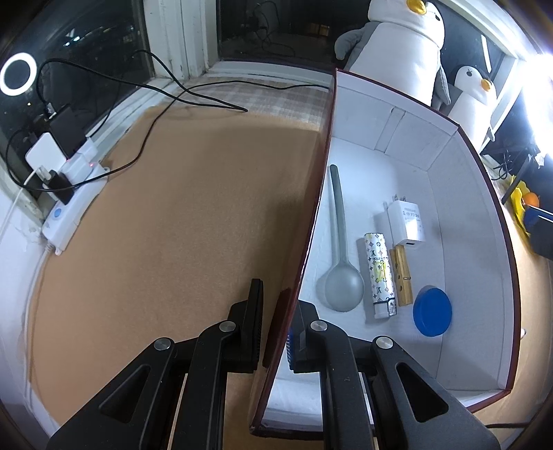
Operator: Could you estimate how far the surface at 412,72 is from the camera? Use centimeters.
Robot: The camera is separated from the surface at 412,72 by 19.5cm.
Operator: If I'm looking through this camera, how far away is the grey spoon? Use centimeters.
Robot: From where the picture was taken, the grey spoon is about 19.1cm away.
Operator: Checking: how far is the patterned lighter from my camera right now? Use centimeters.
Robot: Seen from the camera, the patterned lighter lies at a depth of 17.2cm.
